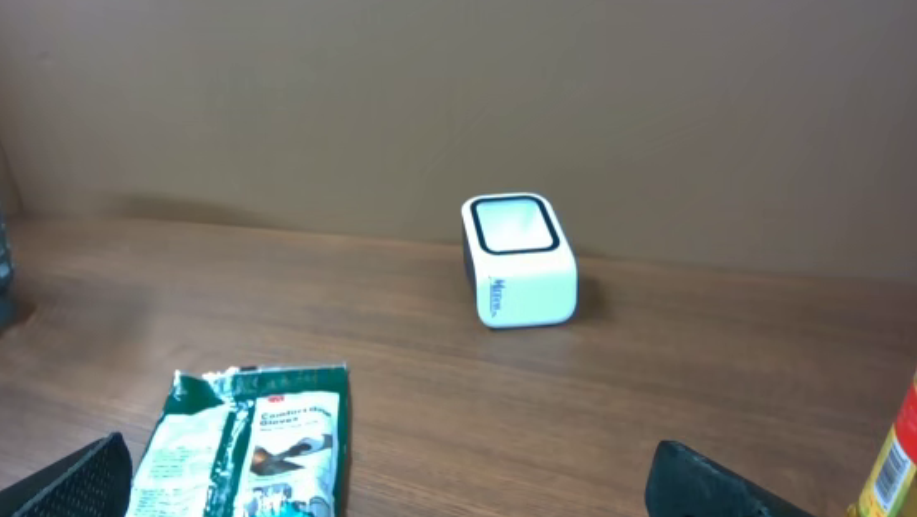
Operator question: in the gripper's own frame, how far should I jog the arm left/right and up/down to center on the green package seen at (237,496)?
8.8 cm to the left / 17.5 cm down

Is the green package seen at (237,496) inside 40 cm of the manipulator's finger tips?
yes

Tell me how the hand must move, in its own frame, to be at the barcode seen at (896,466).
22.6 cm to the right / 10.8 cm down / 11.0 cm forward

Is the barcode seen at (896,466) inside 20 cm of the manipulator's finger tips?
no

